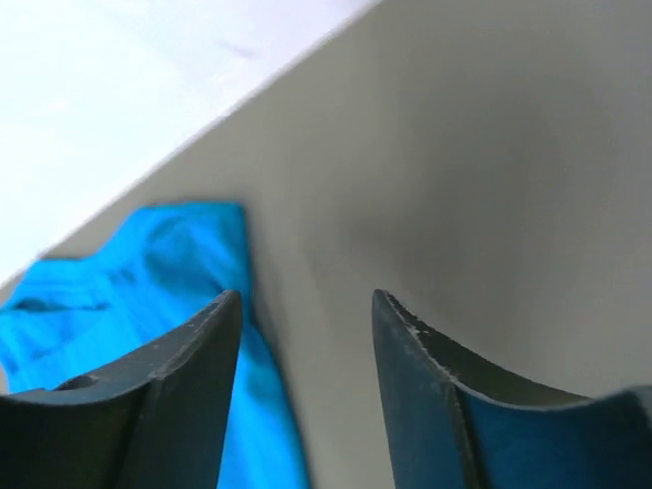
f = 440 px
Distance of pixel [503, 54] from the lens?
It's about 139 millimeters away.
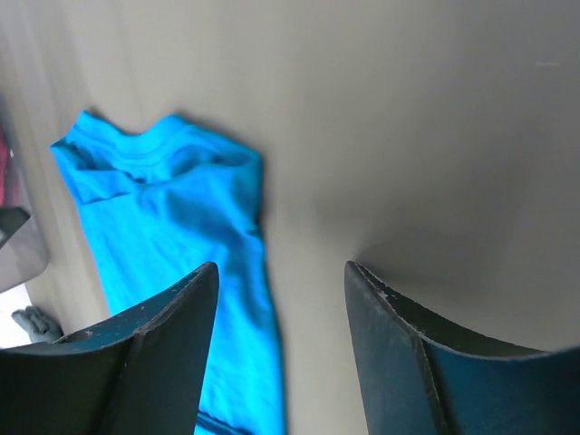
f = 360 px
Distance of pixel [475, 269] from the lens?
It's about 119 millimeters away.
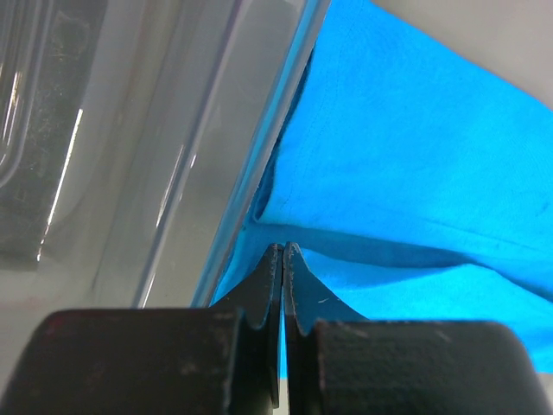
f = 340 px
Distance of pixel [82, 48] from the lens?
It's about 124 millimeters away.
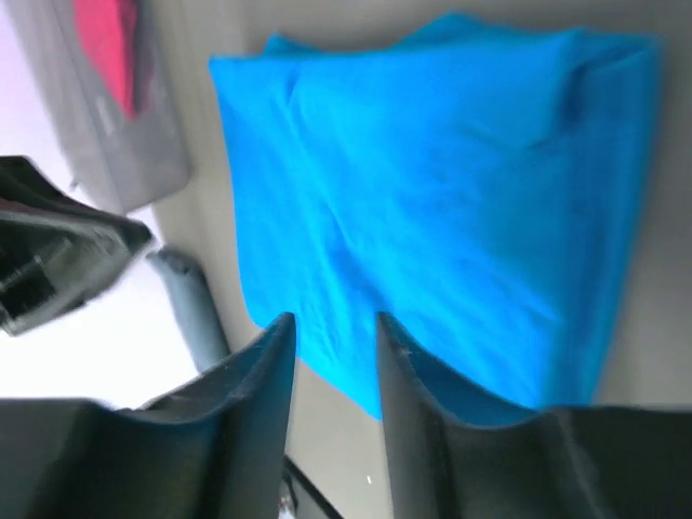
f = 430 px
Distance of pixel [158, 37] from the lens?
It's about 402 millimeters away.
